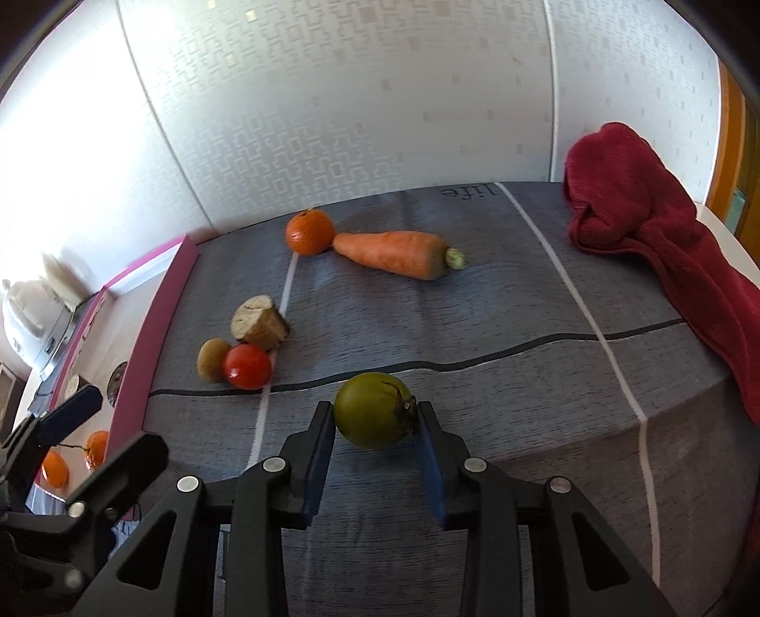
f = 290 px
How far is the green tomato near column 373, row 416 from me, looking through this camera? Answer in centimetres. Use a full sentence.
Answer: The green tomato near column 373, row 416 has a depth from the camera of 10.4 cm.
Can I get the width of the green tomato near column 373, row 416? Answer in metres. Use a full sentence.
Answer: In reality, the green tomato near column 373, row 416 is 0.031 m wide.
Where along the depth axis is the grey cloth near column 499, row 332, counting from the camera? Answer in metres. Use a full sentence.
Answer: The distance from the camera to the grey cloth near column 499, row 332 is 0.146 m.
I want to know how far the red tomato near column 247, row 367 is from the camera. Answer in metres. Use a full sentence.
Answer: The camera is separated from the red tomato near column 247, row 367 by 0.147 m.
